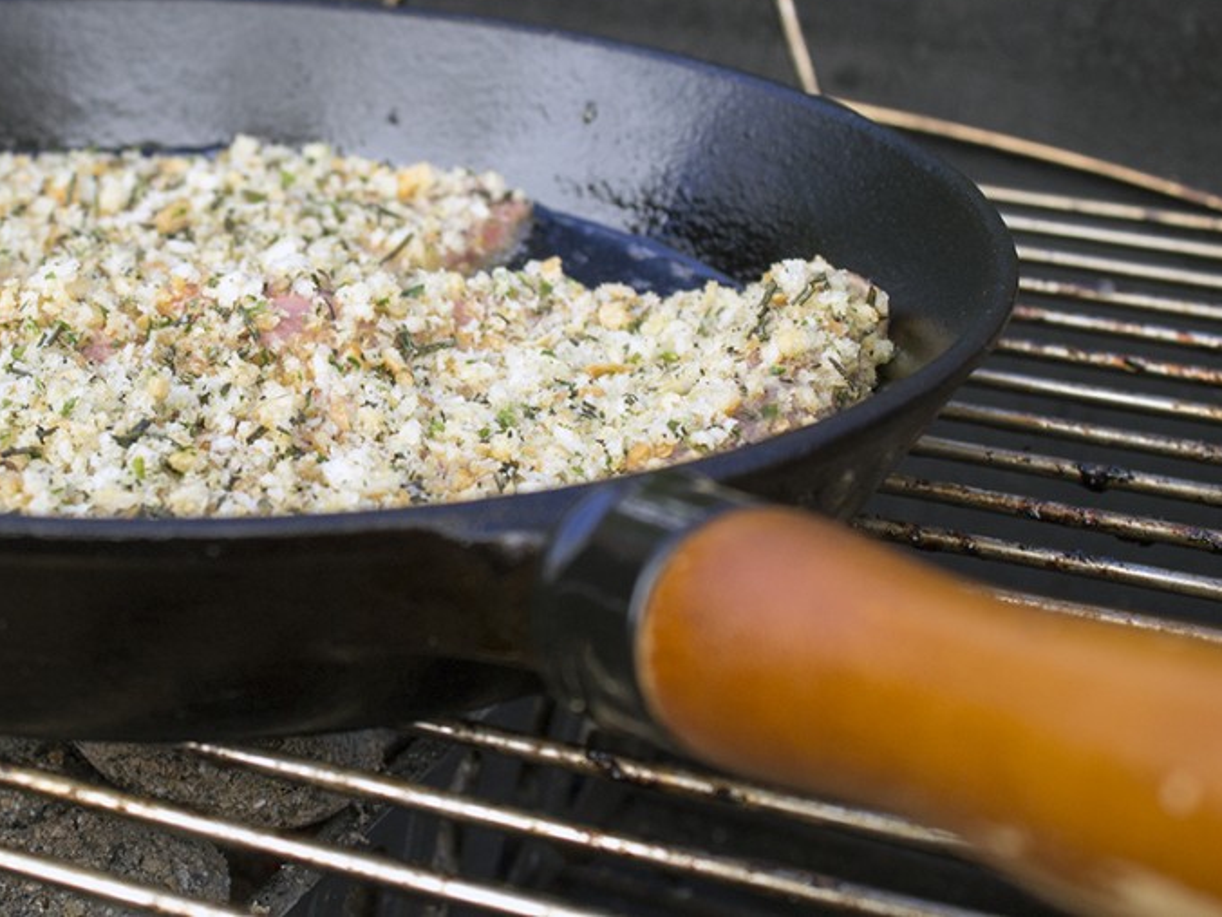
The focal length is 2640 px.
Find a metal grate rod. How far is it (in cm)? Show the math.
Position in the image: (689, 784)
Opposite edges: (414, 726), (962, 843)
Apparent size = sqrt((962 - 414)^2 + (843 - 726)^2) = 560 px
Physical size ≈ 9.5 cm
Depth = focal length * physical size / apparent size = 2640 * 9.5 / 560 = 44.8 cm
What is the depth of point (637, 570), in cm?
35.7
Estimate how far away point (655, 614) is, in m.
0.353
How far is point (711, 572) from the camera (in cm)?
35.3
